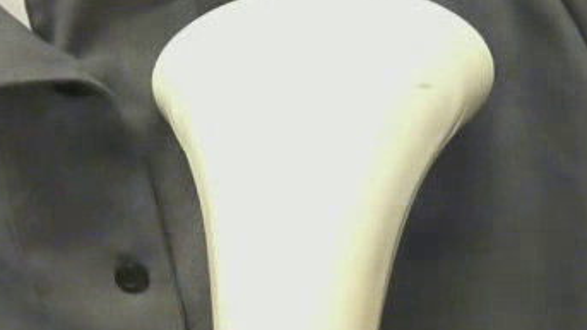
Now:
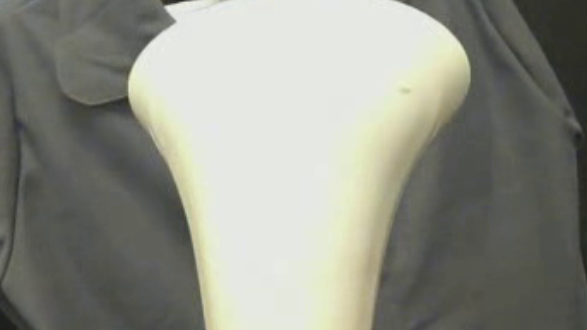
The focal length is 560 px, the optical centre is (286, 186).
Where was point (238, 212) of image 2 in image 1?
moved
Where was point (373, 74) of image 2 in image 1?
moved
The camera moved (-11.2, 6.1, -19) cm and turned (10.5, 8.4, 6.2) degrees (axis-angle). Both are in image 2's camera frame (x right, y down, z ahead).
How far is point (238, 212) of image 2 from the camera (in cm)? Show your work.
Same point in image 1: it moved, so can't triangulate
Depth by eye ≈ 12.0 cm
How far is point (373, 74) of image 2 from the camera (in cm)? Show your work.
Same point in image 1: it moved, so can't triangulate
Depth by eye ≈ 12.3 cm
